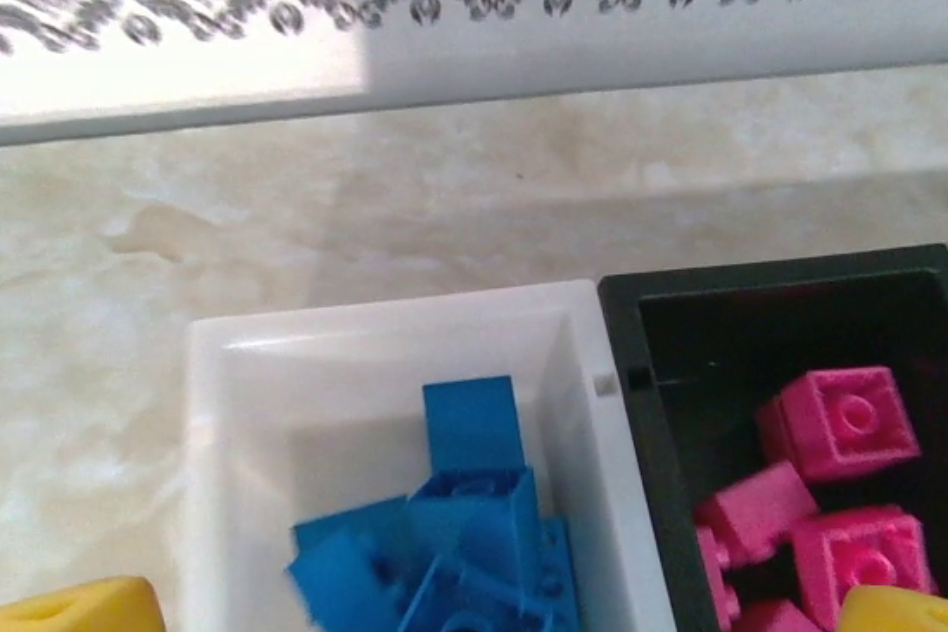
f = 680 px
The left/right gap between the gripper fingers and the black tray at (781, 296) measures 3.5 inches to the right.
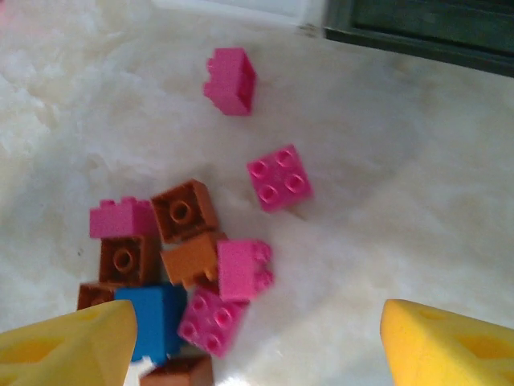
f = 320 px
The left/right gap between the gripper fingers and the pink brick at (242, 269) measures 0.3 inches to the left.
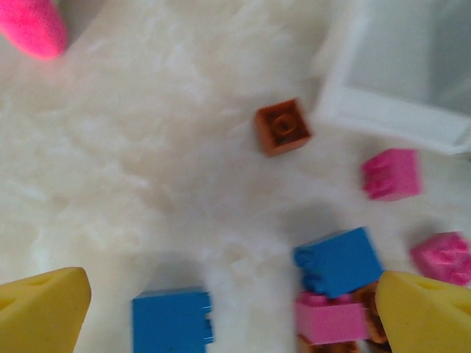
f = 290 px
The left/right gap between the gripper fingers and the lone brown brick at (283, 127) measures 1.4 inches to the right.
